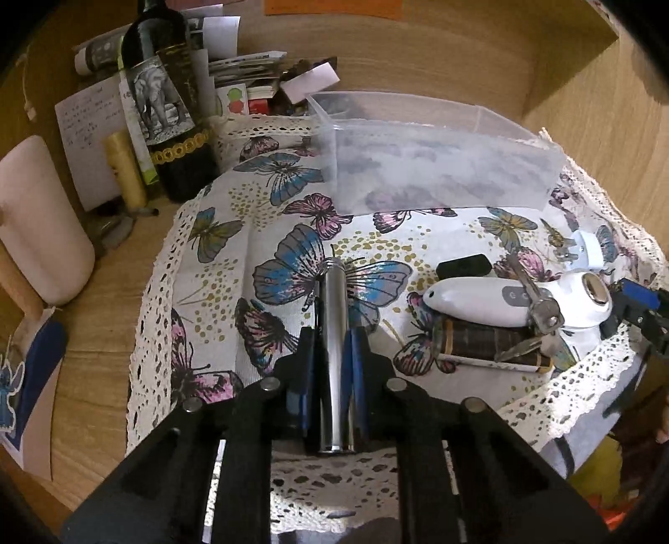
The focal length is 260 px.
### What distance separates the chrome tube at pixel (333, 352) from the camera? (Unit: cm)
10.8 centimetres

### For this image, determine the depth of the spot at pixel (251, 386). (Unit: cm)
7.4 centimetres

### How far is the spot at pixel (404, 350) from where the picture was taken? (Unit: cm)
12.4 centimetres

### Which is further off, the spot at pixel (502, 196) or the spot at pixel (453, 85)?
the spot at pixel (453, 85)

